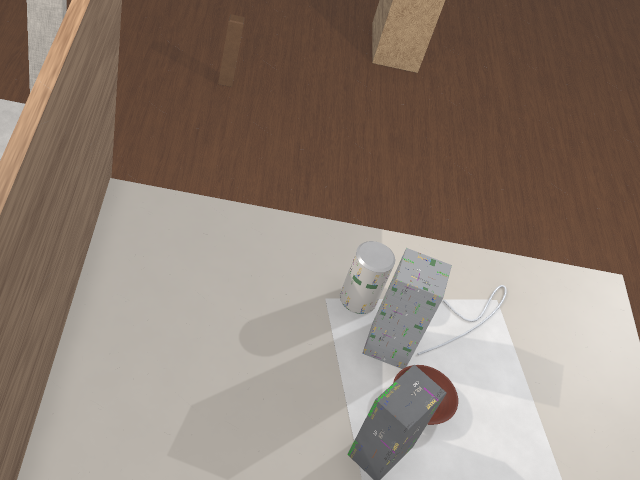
what is distance of the spot at (x=166, y=15) to the camera -> Approx. 10.5 ft
What is the Euclidean distance between the box at (x=407, y=308) and the can at (x=367, y=277)? -> Approx. 0.4 ft
Give the depth of the box at (x=407, y=308) relative to the camera. -> Approx. 4.2 ft
is the can at (x=367, y=277) further away than 2.2 ft from cam -> Yes
Tell me the distance from the viewpoint to the spot at (x=360, y=197). -> Approx. 9.1 ft
Can you tell if the spot at (x=189, y=469) is closer to the camera than the spot at (x=463, y=72)? -> Yes
